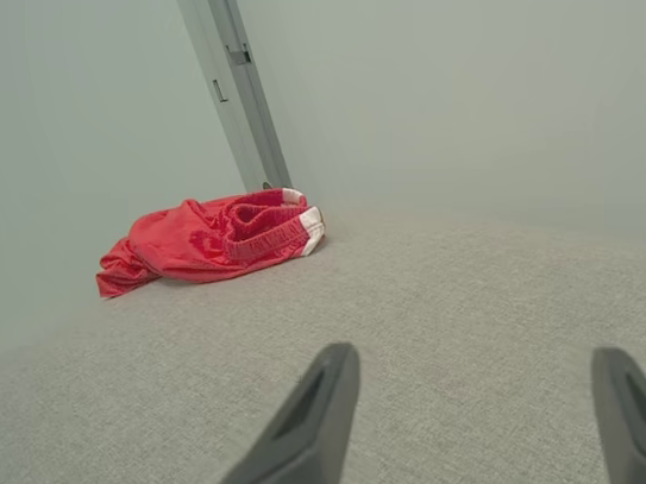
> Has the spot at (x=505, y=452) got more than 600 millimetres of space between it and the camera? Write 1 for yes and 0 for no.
0
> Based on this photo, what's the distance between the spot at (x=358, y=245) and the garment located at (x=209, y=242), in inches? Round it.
5 inches
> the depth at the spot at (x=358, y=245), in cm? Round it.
52 centimetres
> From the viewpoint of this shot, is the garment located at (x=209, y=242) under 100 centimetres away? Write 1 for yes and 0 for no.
1
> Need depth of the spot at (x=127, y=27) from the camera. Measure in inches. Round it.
38 inches
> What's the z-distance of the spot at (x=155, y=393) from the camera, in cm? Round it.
39 centimetres
